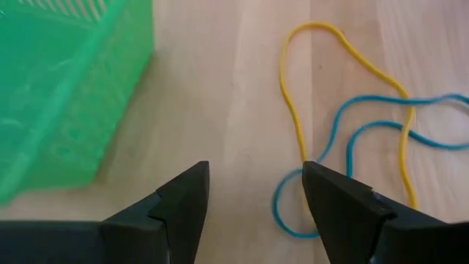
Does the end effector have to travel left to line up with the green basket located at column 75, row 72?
yes

